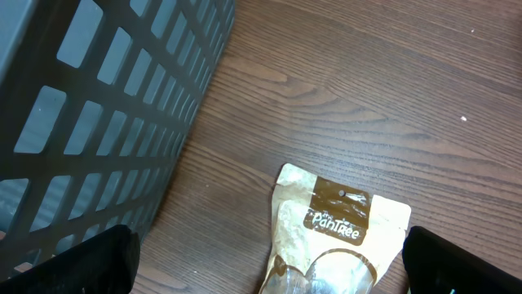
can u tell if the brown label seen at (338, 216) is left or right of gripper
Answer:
Right.
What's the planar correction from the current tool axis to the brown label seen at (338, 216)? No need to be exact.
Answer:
Shift 9 centimetres to the right and 13 centimetres down.
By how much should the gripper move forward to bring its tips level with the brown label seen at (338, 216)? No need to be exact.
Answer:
Estimated 17 centimetres.
